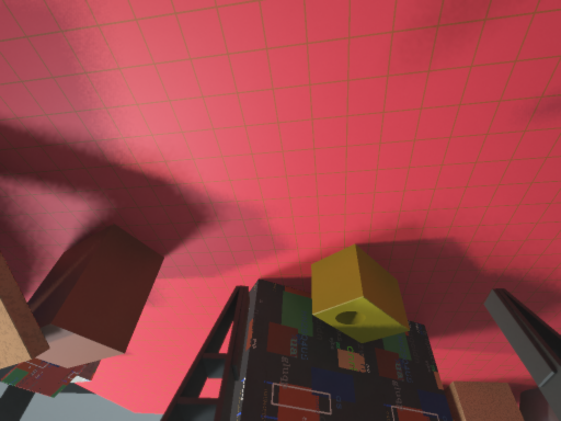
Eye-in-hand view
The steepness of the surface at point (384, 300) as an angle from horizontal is 90°.
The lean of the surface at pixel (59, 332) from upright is 88°.
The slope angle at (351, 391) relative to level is 90°.
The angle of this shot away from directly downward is 45°.
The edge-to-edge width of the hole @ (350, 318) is 2.1 cm.
